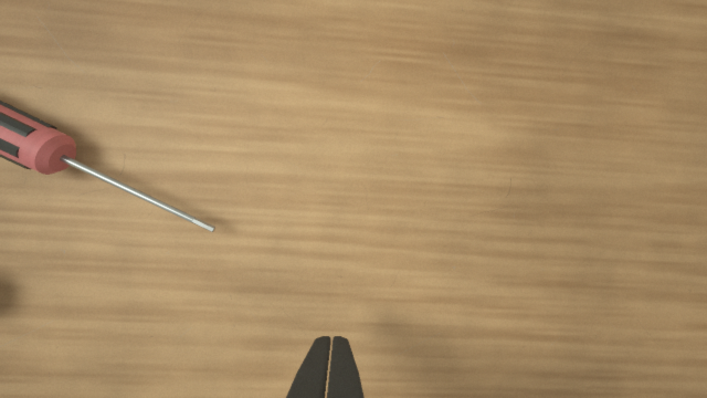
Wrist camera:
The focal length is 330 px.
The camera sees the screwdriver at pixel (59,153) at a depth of 5.7 inches.
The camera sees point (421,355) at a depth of 6.9 inches.
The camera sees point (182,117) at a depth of 6.3 inches.
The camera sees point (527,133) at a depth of 6.8 inches.
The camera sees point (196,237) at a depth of 6.4 inches.
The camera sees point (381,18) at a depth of 6.5 inches.
